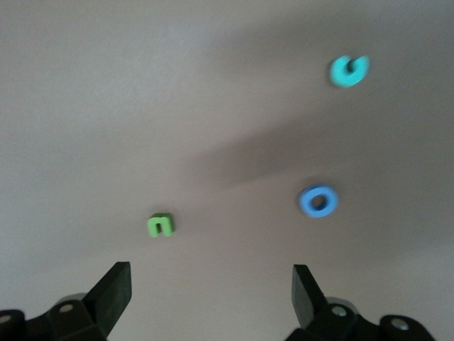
Input: In the picture, would the small green letter @ column 161, row 224 be moved right or left to get to the teal letter @ column 347, row 69?
(A) right
(B) left
Output: (A) right
Input: If we drive the gripper forward 4 inches, do the fingertips stop short of the point where they'd be even with the teal letter @ column 347, row 69?
(A) No
(B) Yes
Output: (A) No
Input: Toward the small green letter @ column 161, row 224, does the teal letter @ column 347, row 69 need to move up or down in the image?
(A) up
(B) down
Output: (B) down
